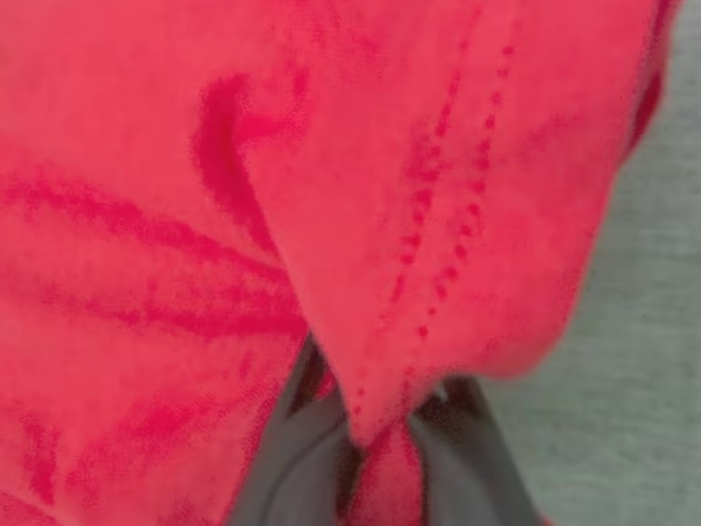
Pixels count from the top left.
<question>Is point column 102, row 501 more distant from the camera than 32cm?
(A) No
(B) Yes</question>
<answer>(A) No</answer>
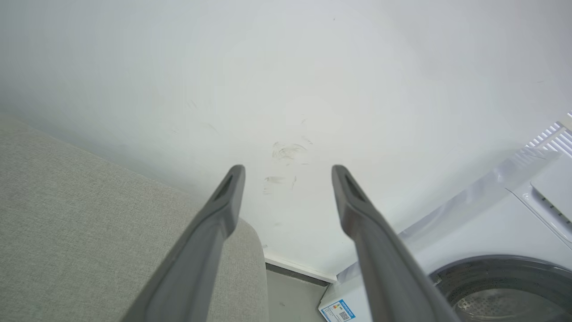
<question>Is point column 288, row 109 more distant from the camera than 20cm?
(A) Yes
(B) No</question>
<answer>(A) Yes</answer>
